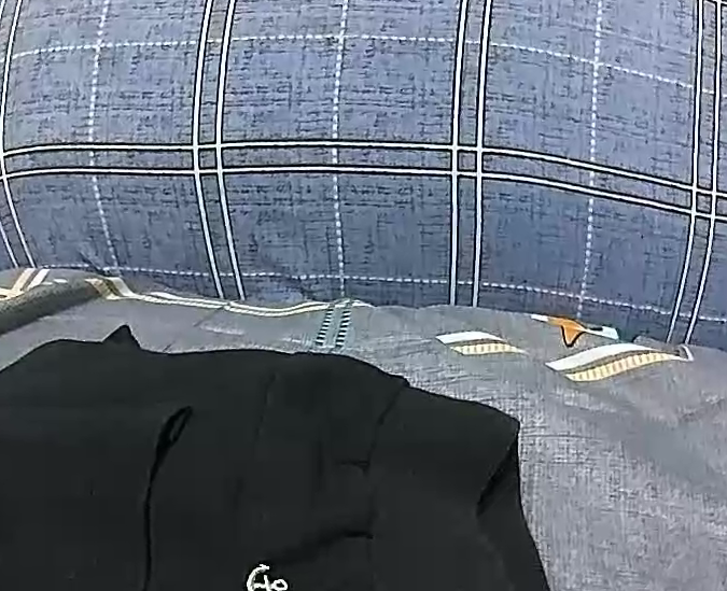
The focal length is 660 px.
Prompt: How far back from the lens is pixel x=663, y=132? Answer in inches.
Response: 15.1 in

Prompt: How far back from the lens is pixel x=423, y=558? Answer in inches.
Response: 5.8 in

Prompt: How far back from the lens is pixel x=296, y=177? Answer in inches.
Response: 15.6 in

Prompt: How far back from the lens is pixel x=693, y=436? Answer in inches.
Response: 10.8 in

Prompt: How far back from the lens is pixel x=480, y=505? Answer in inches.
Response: 7.4 in

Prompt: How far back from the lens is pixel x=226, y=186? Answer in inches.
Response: 15.7 in

